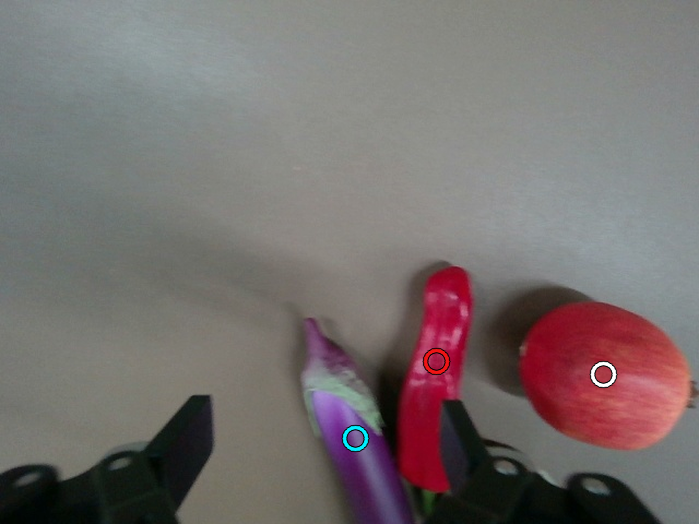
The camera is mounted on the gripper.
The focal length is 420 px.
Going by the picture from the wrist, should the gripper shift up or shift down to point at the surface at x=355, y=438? Down
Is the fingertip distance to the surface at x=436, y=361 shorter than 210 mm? Yes
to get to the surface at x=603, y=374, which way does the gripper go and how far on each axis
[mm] 130 mm right, 7 mm up, 38 mm forward
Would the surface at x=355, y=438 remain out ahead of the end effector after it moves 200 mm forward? No
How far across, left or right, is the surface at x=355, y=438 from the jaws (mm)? 12 mm right
